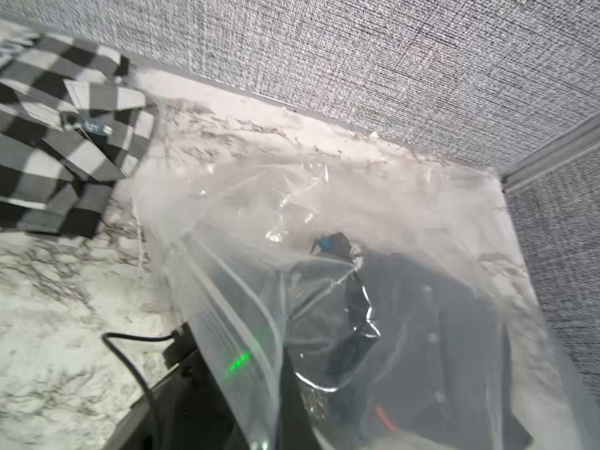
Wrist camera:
**Checking: how far is the spot at pixel (454,222) from my camera right now? In mm, please. Roughly is fine. Reply in plain English.**
About 558mm from the camera.

**The spot at pixel (185,161) from the spot at pixel (18,230), distance? In mm, please. Roughly is fine. Reply in plain English.**
About 230mm, straight-line.

**The spot at pixel (428,101) — depth? In mm, please. Roughly is fine. Reply in plain English.**
The depth is 537mm.

**Give an estimate of the distance between the spot at pixel (454,222) and the spot at pixel (428,101). In mm, please. Roughly is fine. Reply in plain English.**
It comes to 237mm.

**At what distance from the camera does the spot at pixel (435,222) appear? In mm, please. Roughly is fine. Reply in plain English.**
Approximately 540mm.

**How much more depth does the spot at pixel (185,161) have than the spot at pixel (18,230)? In mm, please. Roughly is fine. Reply in plain English.**
by 121mm

**Checking: how far is the spot at pixel (76,103) from the spot at pixel (403,91)? In mm, please. Roughly is fine. Reply in plain English.**
Around 571mm.

